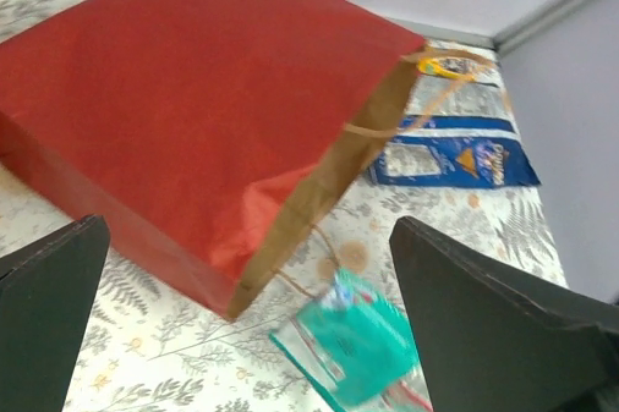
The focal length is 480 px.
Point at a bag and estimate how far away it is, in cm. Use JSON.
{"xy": [179, 106], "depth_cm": 33.6}
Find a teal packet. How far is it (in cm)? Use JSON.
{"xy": [348, 339], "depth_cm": 31.8}
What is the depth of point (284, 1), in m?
0.400
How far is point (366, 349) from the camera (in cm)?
31.2
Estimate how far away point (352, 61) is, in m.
0.338
